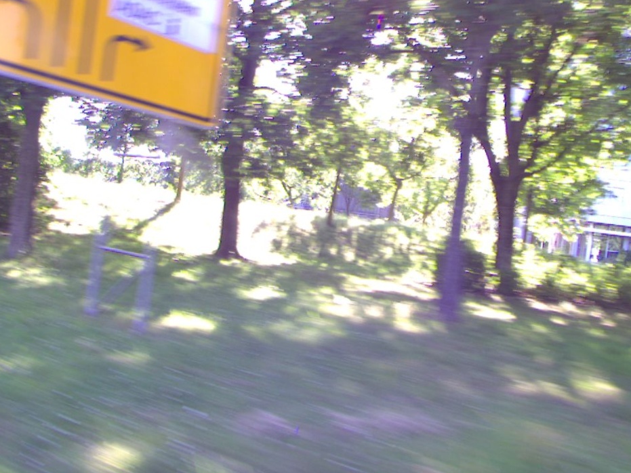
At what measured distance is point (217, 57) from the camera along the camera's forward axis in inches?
281

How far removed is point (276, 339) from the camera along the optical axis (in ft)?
23.2

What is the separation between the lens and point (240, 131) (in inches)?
495

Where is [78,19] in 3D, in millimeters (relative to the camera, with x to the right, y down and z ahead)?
(-2062, -1821, 5886)

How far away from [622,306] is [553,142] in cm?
453

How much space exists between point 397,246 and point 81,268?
47.7 ft

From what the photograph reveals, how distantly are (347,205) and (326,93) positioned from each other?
6728cm

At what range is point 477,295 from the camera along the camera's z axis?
15338mm

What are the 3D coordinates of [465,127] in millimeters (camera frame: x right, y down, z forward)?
(2137, -1503, 9483)

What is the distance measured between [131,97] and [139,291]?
4036 millimetres

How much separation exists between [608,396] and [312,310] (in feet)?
13.8

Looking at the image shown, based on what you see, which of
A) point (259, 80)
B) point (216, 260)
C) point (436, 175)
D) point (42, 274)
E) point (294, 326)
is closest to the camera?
point (294, 326)

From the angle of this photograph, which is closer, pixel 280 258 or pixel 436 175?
pixel 280 258

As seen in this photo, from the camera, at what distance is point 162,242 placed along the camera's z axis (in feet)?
61.0

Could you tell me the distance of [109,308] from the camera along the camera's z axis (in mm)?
8115

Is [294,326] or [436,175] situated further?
[436,175]

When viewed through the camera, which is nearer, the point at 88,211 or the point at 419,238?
the point at 88,211

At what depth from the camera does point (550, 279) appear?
1579 cm

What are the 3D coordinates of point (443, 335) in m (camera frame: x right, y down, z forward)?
(1.66, 1.22, 8.58)

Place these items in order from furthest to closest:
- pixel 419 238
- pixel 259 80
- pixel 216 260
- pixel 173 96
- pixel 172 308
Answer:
pixel 419 238, pixel 259 80, pixel 216 260, pixel 172 308, pixel 173 96

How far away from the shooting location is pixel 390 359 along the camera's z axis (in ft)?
22.5

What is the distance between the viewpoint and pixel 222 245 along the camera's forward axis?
17670 mm

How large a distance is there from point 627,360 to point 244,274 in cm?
801
